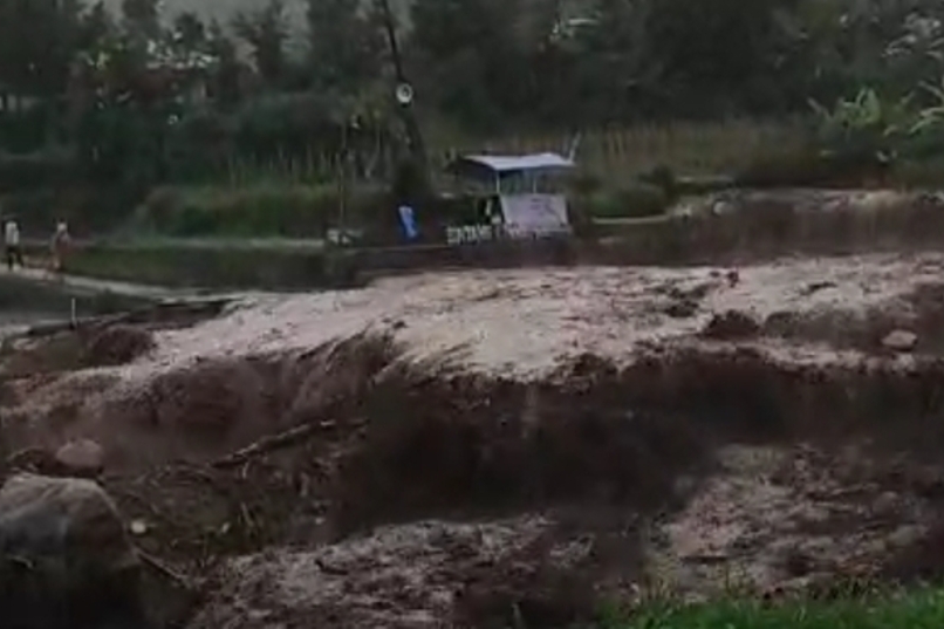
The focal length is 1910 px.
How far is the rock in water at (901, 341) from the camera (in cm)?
1764.1
